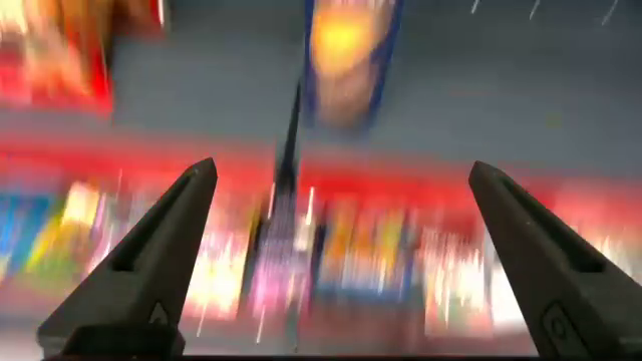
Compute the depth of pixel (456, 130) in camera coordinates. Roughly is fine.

27 cm.

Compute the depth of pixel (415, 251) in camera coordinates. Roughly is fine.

26 cm.

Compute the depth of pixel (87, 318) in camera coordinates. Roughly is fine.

7 cm.

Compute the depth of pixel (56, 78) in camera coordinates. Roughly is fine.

26 cm.

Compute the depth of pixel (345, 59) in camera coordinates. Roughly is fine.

20 cm.

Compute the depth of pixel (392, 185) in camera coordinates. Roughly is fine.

25 cm.

